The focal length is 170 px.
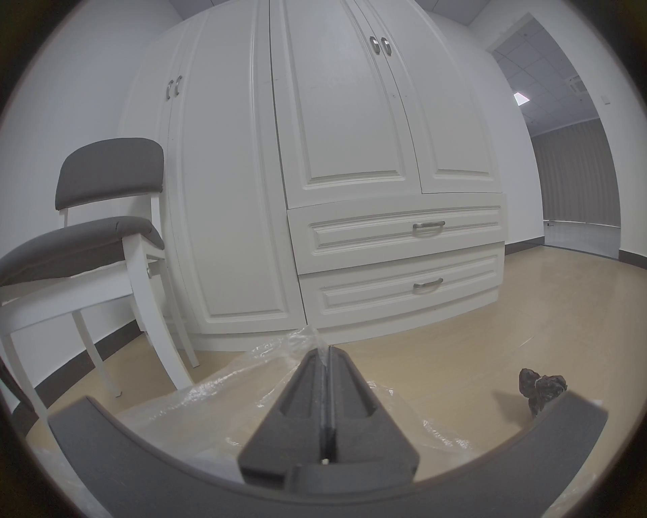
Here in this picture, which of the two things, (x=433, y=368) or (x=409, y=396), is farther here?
(x=433, y=368)

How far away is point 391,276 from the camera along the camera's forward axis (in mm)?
500

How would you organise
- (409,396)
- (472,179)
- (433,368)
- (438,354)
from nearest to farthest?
1. (409,396)
2. (433,368)
3. (438,354)
4. (472,179)

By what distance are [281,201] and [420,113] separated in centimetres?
53.0

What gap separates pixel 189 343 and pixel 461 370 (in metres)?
0.80

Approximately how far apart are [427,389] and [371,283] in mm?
314

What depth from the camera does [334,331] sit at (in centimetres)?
53.8

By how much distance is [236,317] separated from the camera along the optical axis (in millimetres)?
521

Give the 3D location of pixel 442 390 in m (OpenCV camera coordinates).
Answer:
(0.270, 0.295, 0.288)

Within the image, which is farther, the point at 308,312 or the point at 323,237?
the point at 308,312

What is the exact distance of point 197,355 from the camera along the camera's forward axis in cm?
52.5

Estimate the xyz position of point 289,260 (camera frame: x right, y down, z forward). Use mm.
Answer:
(-94, 2, 486)

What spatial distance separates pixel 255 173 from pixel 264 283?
317 mm

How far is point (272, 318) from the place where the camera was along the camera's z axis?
51.8cm

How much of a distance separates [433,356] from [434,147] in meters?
0.63

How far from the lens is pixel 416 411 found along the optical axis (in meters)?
0.26

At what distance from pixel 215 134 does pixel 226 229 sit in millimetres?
305

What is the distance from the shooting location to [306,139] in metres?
0.43

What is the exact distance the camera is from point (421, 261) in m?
0.49

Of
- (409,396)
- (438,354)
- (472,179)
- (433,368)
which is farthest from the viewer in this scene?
(472,179)

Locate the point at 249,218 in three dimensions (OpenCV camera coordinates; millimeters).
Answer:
(-209, -117, 464)

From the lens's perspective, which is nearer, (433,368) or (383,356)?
(433,368)

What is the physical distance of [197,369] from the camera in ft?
1.48
